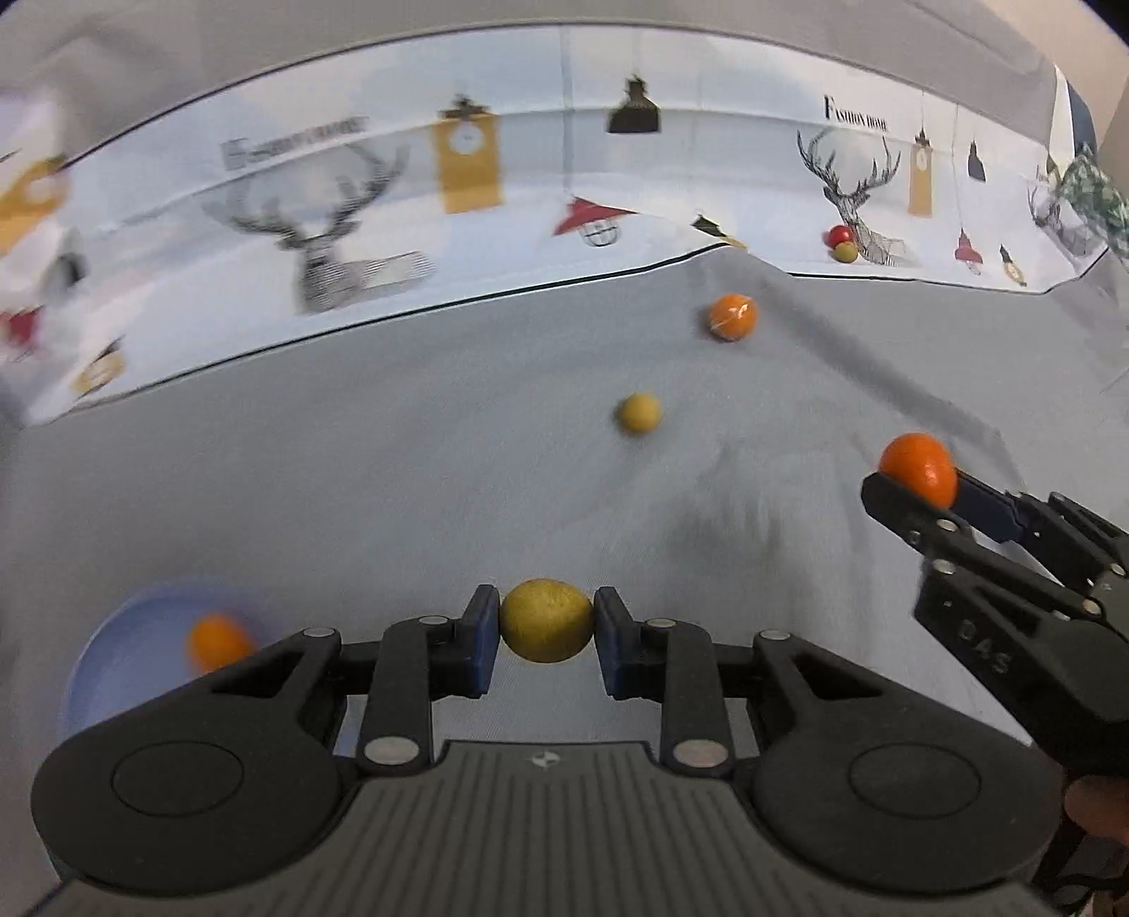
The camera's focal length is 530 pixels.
Operator: How long would a straight line from the patterned white cloth at (494,233) to the small yellow fruit at (639,413) be (inches)?
Robot: 9.1
Operator: Give me the range from the camera to the red fruit at (838,235). Answer in inches.
Robot: 19.1
Operator: Measure the width of the small yellow fruit at (639,413) from the image. Answer in inches.
Robot: 1.2
Operator: Distance of the red fruit at (838,235) relative to the orange at (216,642) (inches)?
Robot: 26.2
Operator: Need to know the nearer one: the orange or the round yellow-green fruit at (547,619).
Robot: round yellow-green fruit
